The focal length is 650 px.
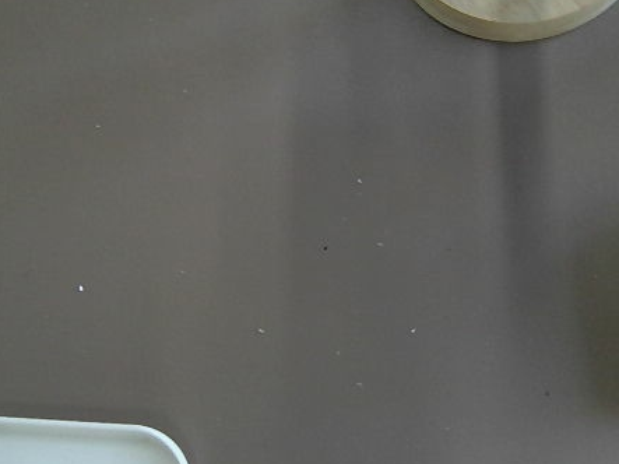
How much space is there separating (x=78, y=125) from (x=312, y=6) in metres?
0.164

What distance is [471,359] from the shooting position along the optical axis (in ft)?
1.136

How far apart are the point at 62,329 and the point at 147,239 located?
0.243ft

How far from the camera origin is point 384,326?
0.357m

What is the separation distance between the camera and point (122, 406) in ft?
1.211

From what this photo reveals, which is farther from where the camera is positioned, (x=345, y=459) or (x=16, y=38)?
(x=16, y=38)

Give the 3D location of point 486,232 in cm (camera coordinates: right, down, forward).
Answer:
(9.9, 0.1, 36.0)

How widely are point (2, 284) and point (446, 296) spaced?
0.269 metres

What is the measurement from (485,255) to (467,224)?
20 mm

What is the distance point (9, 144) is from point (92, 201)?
2.84 inches

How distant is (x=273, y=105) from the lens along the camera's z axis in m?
0.396

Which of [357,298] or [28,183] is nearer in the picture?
[357,298]

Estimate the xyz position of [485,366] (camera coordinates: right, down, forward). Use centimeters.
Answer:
(9.5, 7.3, 34.4)

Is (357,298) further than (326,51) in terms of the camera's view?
No

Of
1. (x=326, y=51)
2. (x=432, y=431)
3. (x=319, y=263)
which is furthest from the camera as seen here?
(x=326, y=51)

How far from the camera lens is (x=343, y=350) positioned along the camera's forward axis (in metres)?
0.358

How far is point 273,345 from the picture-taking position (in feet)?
1.194

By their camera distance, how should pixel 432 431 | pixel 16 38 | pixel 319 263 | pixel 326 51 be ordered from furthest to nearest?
pixel 16 38, pixel 326 51, pixel 319 263, pixel 432 431

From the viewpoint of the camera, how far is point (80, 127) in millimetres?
412

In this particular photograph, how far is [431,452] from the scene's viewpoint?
33.9 centimetres

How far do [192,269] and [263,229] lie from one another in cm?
4.8

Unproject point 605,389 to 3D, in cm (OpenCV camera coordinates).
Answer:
(15.4, 8.2, 33.3)

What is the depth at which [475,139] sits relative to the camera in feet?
1.222
